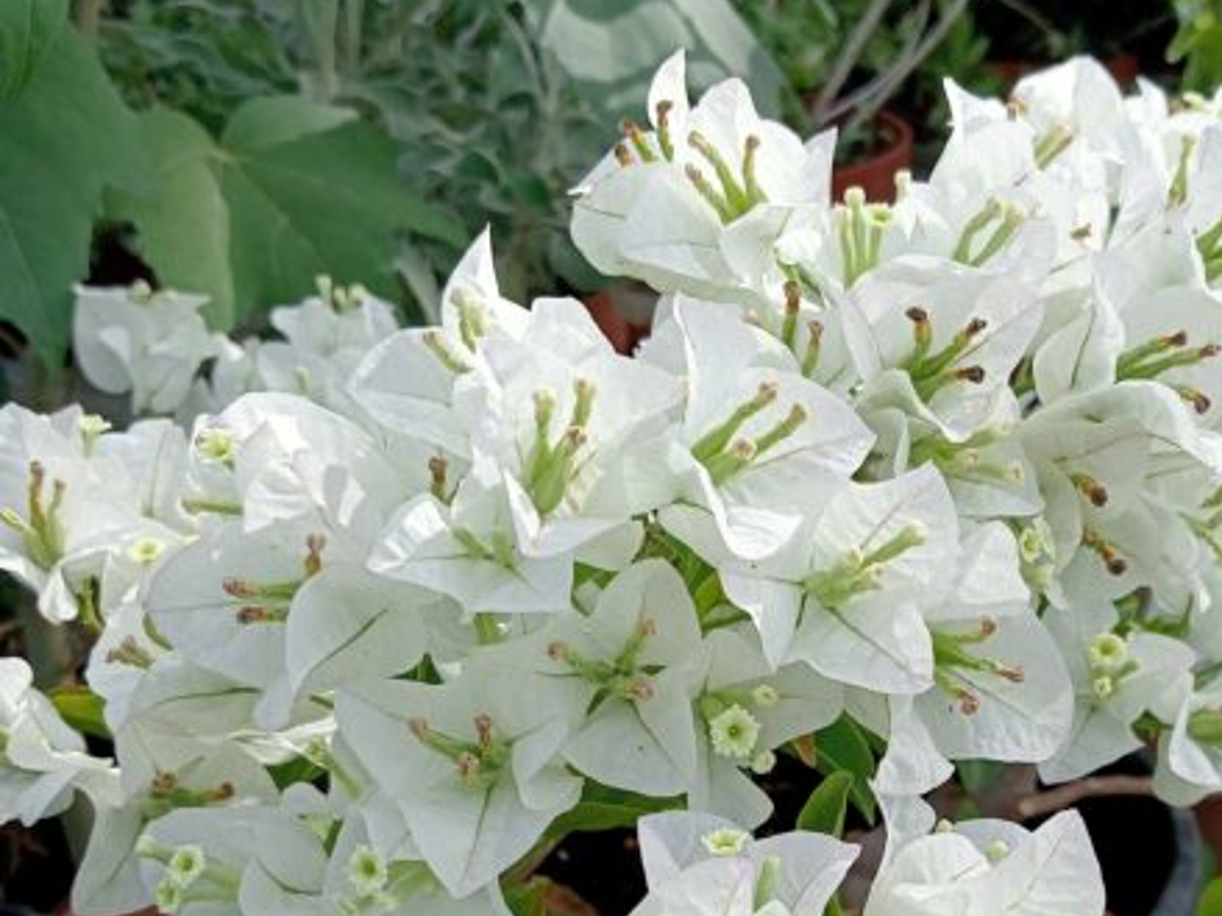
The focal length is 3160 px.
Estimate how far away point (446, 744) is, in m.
0.88
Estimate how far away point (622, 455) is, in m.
0.86
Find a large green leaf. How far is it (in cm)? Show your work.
Pixel: (274, 204)
Edges: (118, 204), (449, 218)
Size in the image = sqrt((449 - 118)^2 + (218 - 204)^2) = 331 px
Actual size ≈ 13.6 cm
Depth = focal length * actual size / size in the image = 3160 * 13.6 / 331 = 129.8 cm
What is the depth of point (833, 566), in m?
0.87
